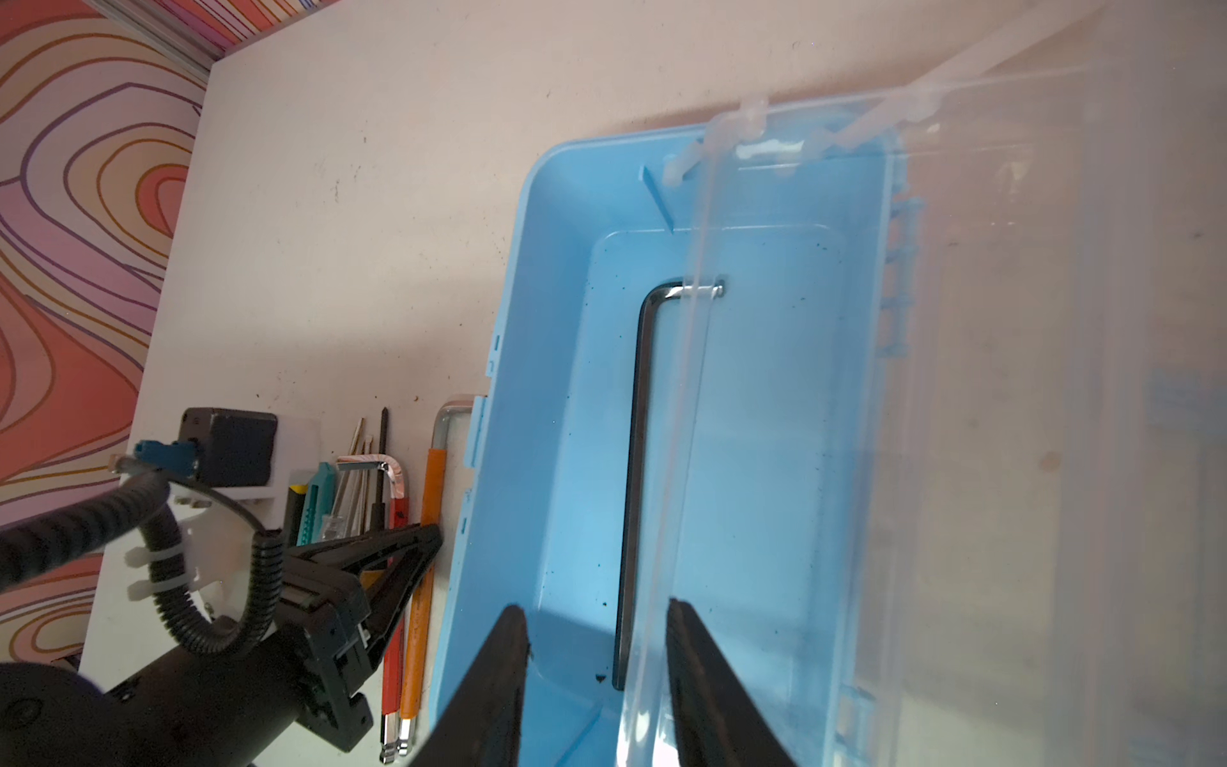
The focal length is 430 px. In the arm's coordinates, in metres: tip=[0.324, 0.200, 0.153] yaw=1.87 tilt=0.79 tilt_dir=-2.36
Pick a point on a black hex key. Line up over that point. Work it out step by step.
Black hex key: pixel (636, 432)
Spot straight below the gripper: (701, 544)
Gap right in the image: about -0.031 m
Gap up in the image: about 0.053 m
Image right, in the arm's axes = (cos(yaw), sin(yaw)) = (cos(1.87), sin(1.87)) = (-0.295, 0.956)
Image up, in the arm's axes = (-sin(yaw), cos(yaw)) = (-0.956, -0.295)
Move = gap right * image right + gap up * image up = -0.031 * (-0.295, 0.956) + 0.053 * (-0.956, -0.295) = (-0.042, -0.045) m
Goal = tip + move = (0.324, 0.200) + (-0.042, -0.045) = (0.282, 0.155) m
Length of the move = sqrt((-0.042)^2 + (-0.045)^2) = 0.062 m
Already lined up (within 0.02 m)? 0.062 >= 0.02, so no
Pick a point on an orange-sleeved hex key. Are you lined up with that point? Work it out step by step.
Orange-sleeved hex key: pixel (434, 488)
Spot straight below the gripper: (701, 544)
Gap right in the image: about -0.176 m
Gap up in the image: about 0.026 m
Image right, in the arm's axes = (cos(yaw), sin(yaw)) = (cos(1.87), sin(1.87)) = (-0.295, 0.956)
Image up, in the arm's axes = (-sin(yaw), cos(yaw)) = (-0.956, -0.295)
Move = gap right * image right + gap up * image up = -0.176 * (-0.295, 0.956) + 0.026 * (-0.956, -0.295) = (0.027, -0.176) m
Goal = tip + move = (0.324, 0.200) + (0.027, -0.176) = (0.351, 0.024) m
Length of the move = sqrt(0.027^2 + (-0.176)^2) = 0.178 m
Lined up (within 0.02 m)? 0.178 >= 0.02, so no
